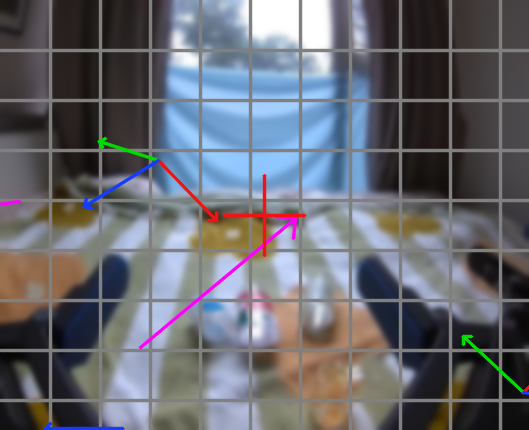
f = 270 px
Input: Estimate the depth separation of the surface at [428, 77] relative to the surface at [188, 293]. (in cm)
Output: 48.4
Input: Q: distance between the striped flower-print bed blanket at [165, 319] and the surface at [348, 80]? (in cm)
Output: 130.1
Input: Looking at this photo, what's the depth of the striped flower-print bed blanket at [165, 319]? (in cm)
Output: 43.2
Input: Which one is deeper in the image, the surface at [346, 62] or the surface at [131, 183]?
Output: surface at [346, 62]
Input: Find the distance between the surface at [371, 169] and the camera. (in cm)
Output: 116.8
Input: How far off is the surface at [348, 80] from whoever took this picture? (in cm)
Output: 119.8
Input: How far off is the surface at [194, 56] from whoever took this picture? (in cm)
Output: 111.6
